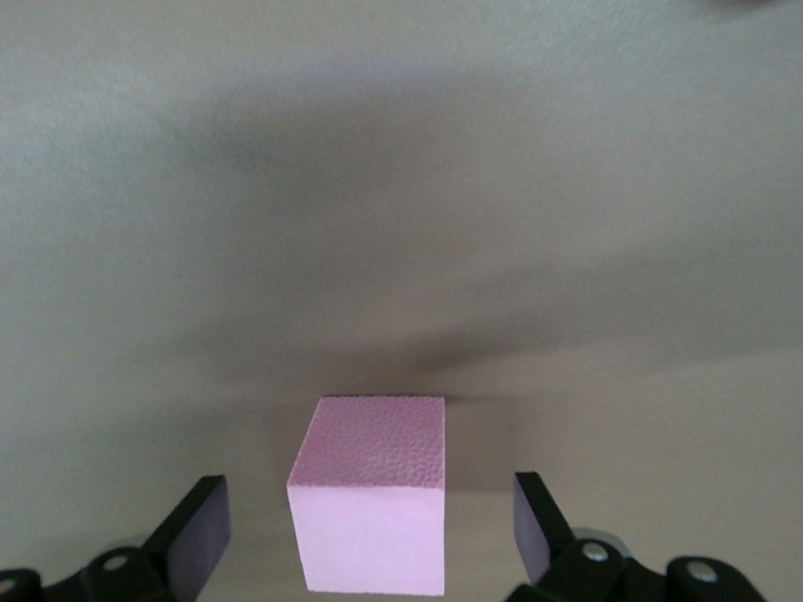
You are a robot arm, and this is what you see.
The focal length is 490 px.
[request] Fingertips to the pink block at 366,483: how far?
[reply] About 1.8 cm from the pink block at 366,483.
